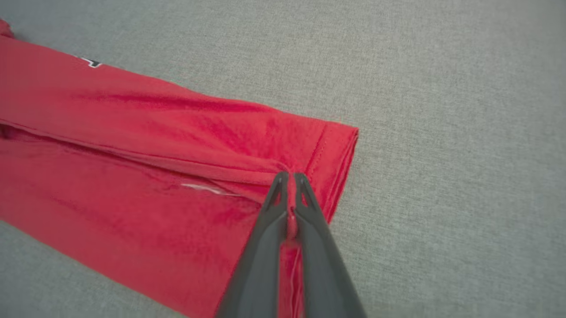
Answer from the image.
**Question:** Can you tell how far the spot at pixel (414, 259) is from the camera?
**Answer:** 12.4 centimeters

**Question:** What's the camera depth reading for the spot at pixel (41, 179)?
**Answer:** 15.7 centimeters

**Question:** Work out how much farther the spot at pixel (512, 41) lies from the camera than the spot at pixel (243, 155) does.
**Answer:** 4.4 centimeters

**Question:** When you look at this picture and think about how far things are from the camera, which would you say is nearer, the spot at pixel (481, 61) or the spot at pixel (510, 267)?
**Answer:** The spot at pixel (510, 267)

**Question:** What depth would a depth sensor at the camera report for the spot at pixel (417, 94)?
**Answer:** 16.4 centimeters

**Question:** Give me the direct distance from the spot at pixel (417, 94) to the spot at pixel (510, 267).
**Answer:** 12.5 centimeters

